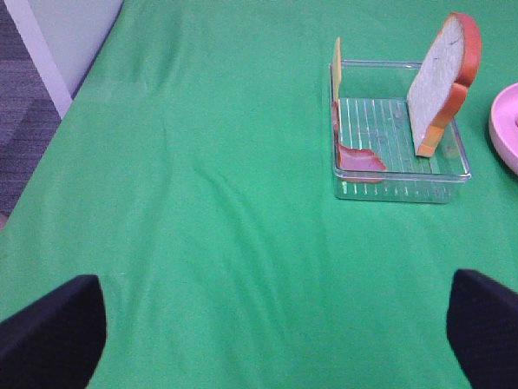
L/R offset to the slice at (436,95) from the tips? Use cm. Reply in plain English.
Laterally, the slice at (436,95) lies away from the gripper tips by 17.7 centimeters to the right.
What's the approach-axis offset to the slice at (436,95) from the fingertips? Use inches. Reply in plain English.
The approach depth from the fingertips to the slice at (436,95) is about 14.3 inches.
